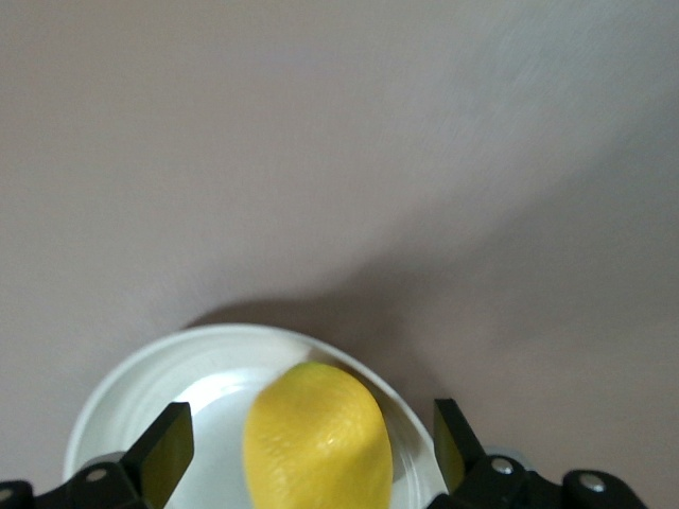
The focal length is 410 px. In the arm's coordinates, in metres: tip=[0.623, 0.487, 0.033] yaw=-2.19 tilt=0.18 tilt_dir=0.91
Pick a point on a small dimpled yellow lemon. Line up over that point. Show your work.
Small dimpled yellow lemon: at (315, 436)
Spot straight below the gripper: (315, 405)
Error right in the picture ≈ 0.005 m
Error up in the picture ≈ -0.002 m
Picture right, in the arm's axes = (cos(yaw), sin(yaw)) = (cos(-2.19), sin(-2.19)) = (-0.580, -0.814)
Picture up, in the arm's axes = (-sin(yaw), cos(yaw)) = (0.814, -0.580)
Move = error right × picture right + error up × picture up = 0.005 × (-0.580, -0.814) + (-0.002) × (0.814, -0.580) = (-0.005, -0.003) m
New position = tip + move = (0.623, 0.487) + (-0.005, -0.003) = (0.618, 0.484) m
Distance to move = √((-0.005)² + (-0.003)²) = 0.006 m
Already lined up (within 0.02 m)? 0.006 < 0.02, so yes
